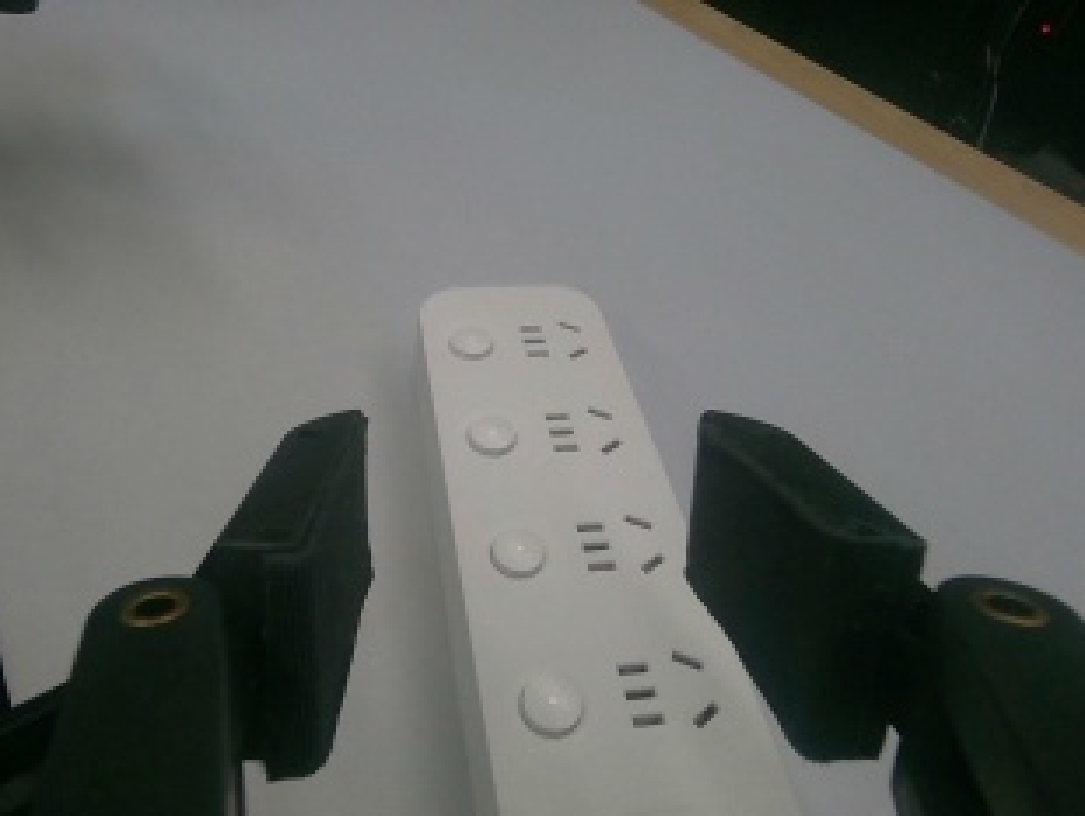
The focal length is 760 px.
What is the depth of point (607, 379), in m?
0.26
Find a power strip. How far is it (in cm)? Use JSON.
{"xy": [614, 726], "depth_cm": 17.6}
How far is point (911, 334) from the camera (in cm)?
34.0
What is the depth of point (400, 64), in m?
0.49
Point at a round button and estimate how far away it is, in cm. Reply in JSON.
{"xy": [547, 695], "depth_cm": 17.8}
